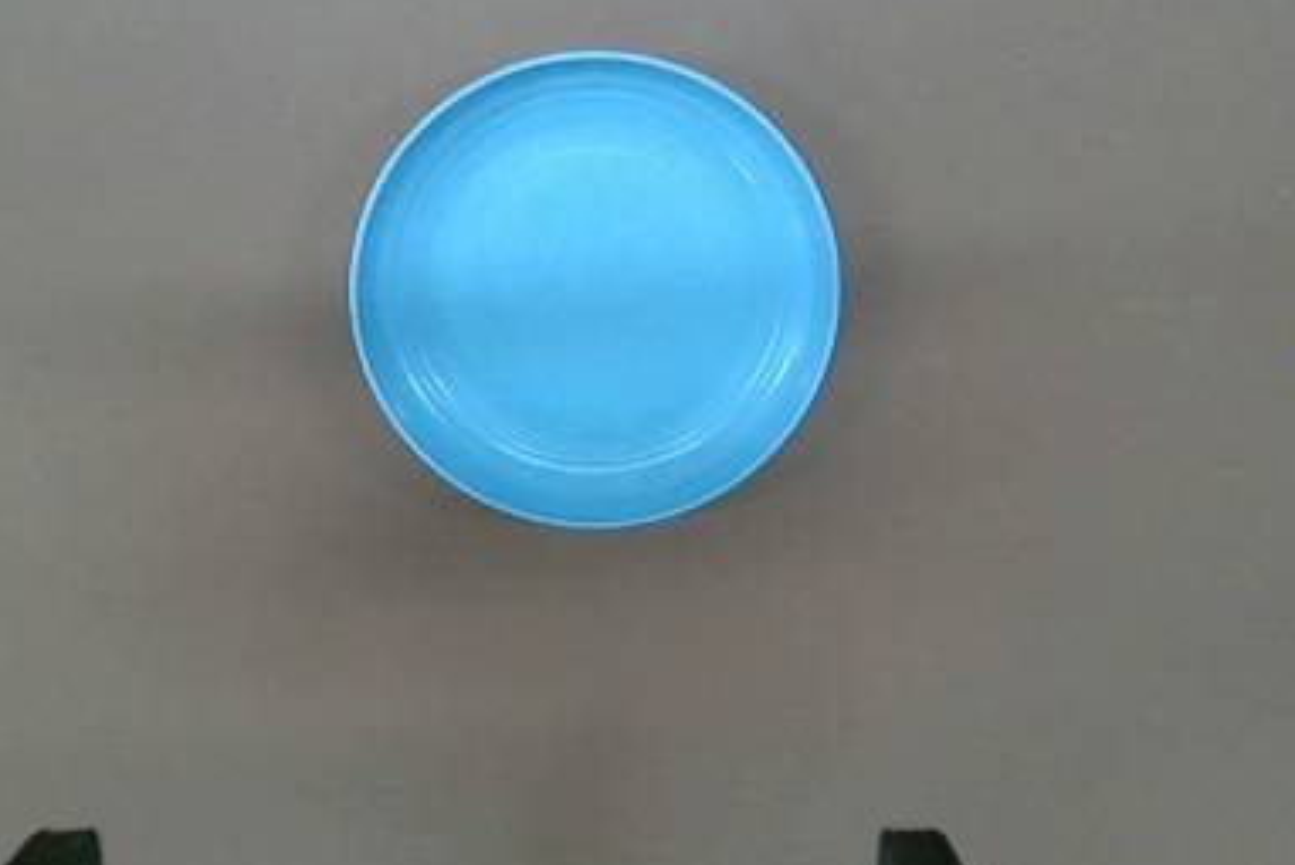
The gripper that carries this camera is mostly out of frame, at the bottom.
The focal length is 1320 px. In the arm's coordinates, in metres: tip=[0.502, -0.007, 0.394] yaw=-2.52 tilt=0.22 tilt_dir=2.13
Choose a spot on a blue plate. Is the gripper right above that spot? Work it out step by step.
Blue plate: at (591, 276)
Going straight down, the gripper lands at: (562, 221)
Error right in the picture ≈ 0.011 m
Error up in the picture ≈ -0.024 m
Picture right, in the arm's axes = (cos(yaw), sin(yaw)) = (cos(-2.52), sin(-2.52)) = (-0.813, -0.582)
Picture up, in the arm's axes = (-sin(yaw), cos(yaw)) = (0.582, -0.813)
Move = error right × picture right + error up × picture up = 0.011 × (-0.813, -0.582) + (-0.024) × (0.582, -0.813) = (-0.023, 0.013) m
Target = tip + move = (0.502, -0.007) + (-0.023, 0.013) = (0.479, 0.006) m
Length of the move = √((-0.023)² + 0.013²) = 0.026 m
Lined up (within 0.02 m)? 0.026 ≥ 0.02, so no
